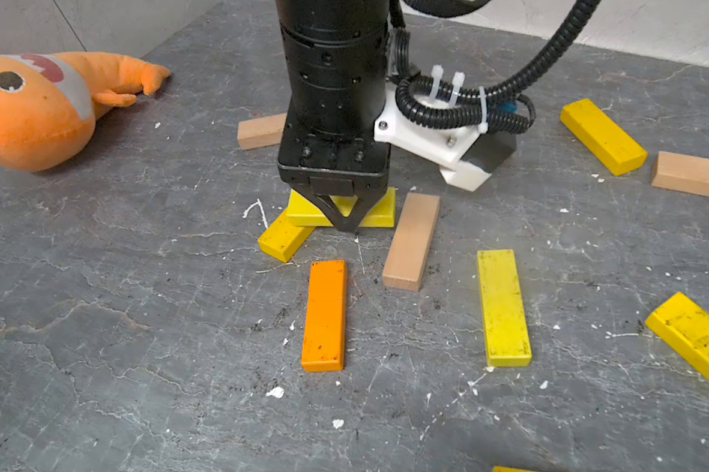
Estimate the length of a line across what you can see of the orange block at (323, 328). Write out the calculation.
True span ≈ 8.7 cm
Endpoints: (322, 371), (326, 261)
Span in the image = sqrt((326 - 322)^2 + (371 - 261)^2) = 110 px
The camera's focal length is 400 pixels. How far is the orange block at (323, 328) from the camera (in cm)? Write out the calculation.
Distance = focal length * true span / span in the image = 400 * 8.7 / 110 = 31.6 cm
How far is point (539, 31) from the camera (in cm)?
54.1
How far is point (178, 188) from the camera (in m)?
0.421
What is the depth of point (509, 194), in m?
0.376
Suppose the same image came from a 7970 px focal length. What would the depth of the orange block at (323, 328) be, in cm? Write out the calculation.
Distance = focal length * true span / span in the image = 7970 * 8.7 / 110 = 630.4 cm
